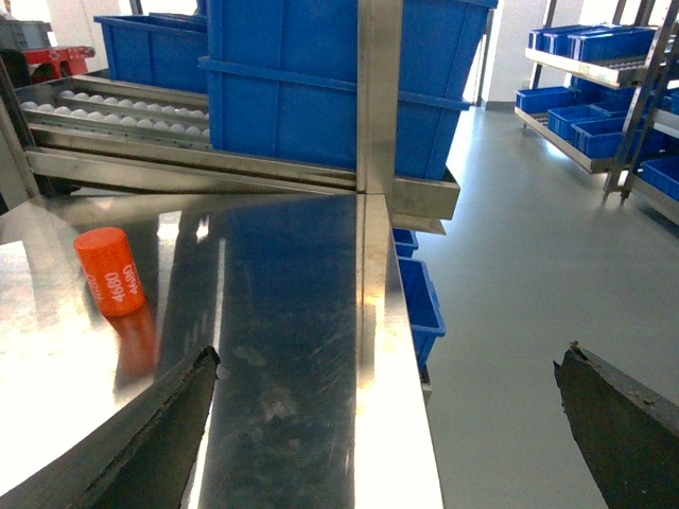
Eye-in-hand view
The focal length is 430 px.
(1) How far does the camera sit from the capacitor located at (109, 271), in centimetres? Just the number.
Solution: 42.1
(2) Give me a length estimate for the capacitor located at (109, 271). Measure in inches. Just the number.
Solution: 3.7
